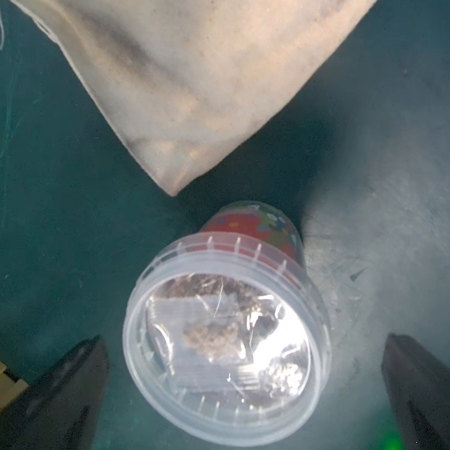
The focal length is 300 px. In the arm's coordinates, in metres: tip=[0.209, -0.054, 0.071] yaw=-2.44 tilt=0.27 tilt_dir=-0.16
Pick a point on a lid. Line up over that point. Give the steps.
Lid: at (227, 348)
Spot straight below the gripper: (246, 345)
Gap right in the image ≈ -0.006 m
Gap up in the image ≈ -0.003 m
Image right, in the arm's axes = (cos(yaw), sin(yaw)) = (cos(-2.44), sin(-2.44)) = (-0.764, -0.645)
Image up, in the arm's axes = (-sin(yaw), cos(yaw)) = (0.645, -0.764)
Move = gap right · image right + gap up · image up = -0.006 · (-0.764, -0.645) + (-0.003) · (0.645, -0.764) = (0.003, 0.006) m
Goal = tip + move = (0.209, -0.054) + (0.003, 0.006) = (0.212, -0.048) m
Distance to move = √(0.003² + 0.006²) = 0.007 m
Already lined up (within 0.02 m)? 0.007 < 0.02, so yes
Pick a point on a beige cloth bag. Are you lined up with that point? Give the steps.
Beige cloth bag: at (194, 28)
Spot straight below the gripper: (246, 345)
Gap right in the image ≈ -0.032 m
Gap up in the image ≈ 0.100 m
Image right, in the arm's axes = (cos(yaw), sin(yaw)) = (cos(-2.44), sin(-2.44)) = (-0.764, -0.645)
Image up, in the arm's axes = (-sin(yaw), cos(yaw)) = (0.645, -0.764)
Move = gap right · image right + gap up · image up = -0.032 · (-0.764, -0.645) + 0.100 · (0.645, -0.764) = (0.089, -0.056) m
Goal = tip + move = (0.209, -0.054) + (0.089, -0.056) = (0.298, -0.110) m
Distance to move = √(0.089² + (-0.056)²) = 0.105 m
Lined up (within 0.02 m)? 0.105 ≥ 0.02, so no
